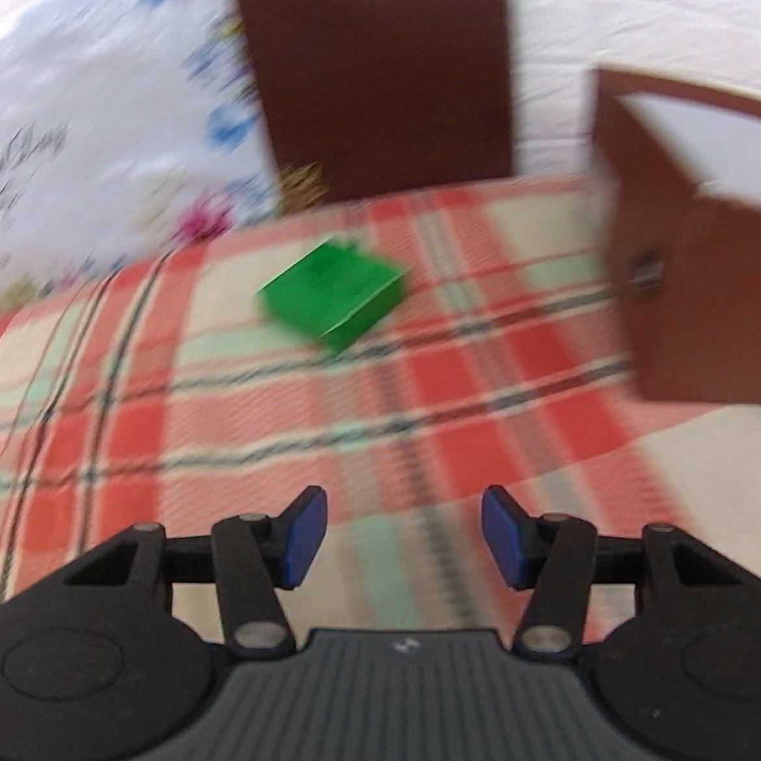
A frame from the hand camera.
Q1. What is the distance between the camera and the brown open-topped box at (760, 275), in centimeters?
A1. 13.5

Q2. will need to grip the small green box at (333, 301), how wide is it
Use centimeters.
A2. 6.2

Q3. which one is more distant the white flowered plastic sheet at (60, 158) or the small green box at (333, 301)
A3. white flowered plastic sheet

